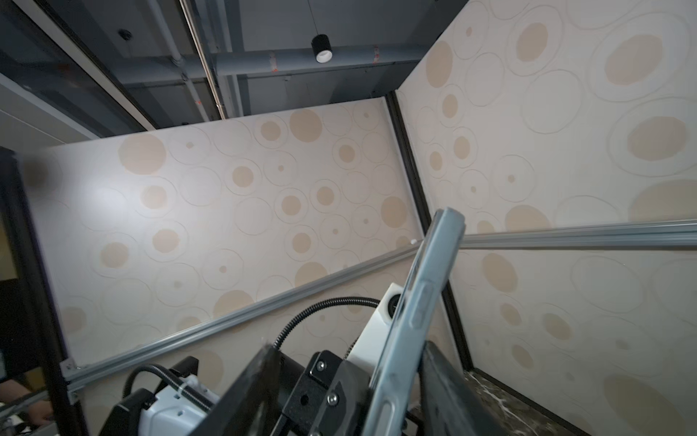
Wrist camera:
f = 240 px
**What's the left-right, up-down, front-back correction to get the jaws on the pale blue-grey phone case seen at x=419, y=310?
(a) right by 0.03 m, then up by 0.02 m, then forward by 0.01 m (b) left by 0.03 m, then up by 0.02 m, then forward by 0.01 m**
a

